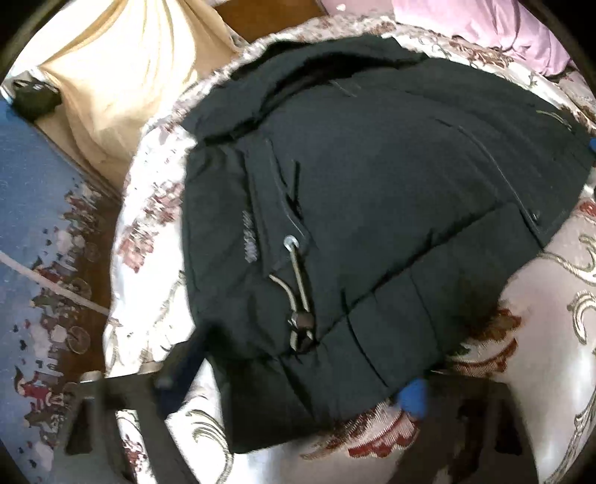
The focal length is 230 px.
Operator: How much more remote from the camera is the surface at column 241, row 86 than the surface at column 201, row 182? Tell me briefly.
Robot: It's 11.8 cm deeper.
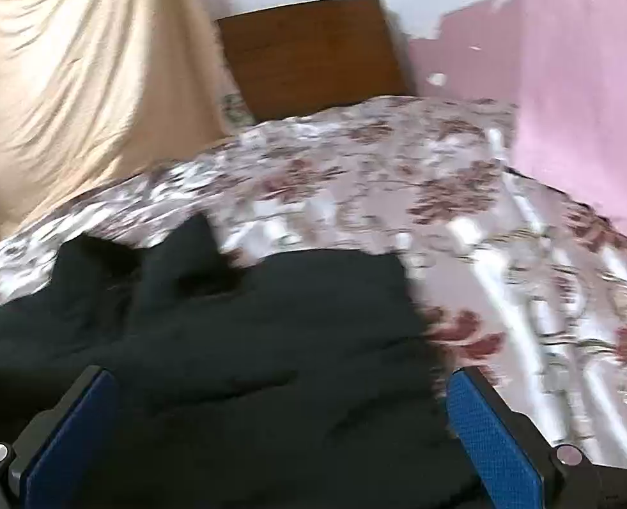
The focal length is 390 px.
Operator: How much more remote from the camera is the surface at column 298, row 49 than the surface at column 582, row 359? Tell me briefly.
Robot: It's 120.2 cm deeper.
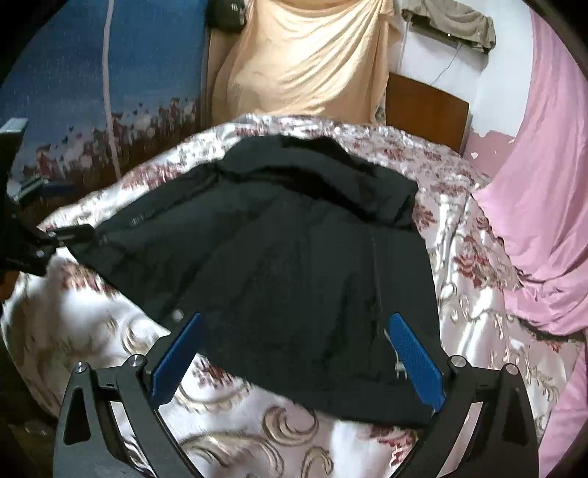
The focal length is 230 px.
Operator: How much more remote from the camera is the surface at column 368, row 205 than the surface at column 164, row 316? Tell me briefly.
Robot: It's 25.4 cm deeper.
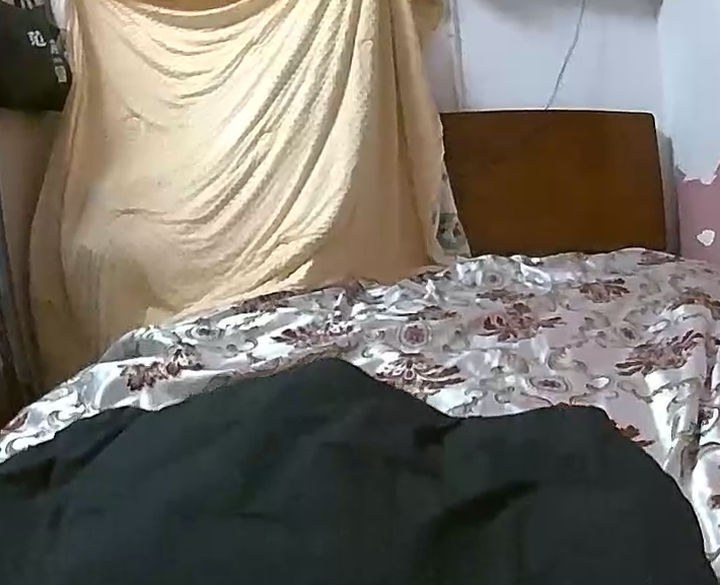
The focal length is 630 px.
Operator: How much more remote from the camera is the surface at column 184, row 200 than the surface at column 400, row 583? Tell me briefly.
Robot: It's 133.8 cm deeper.
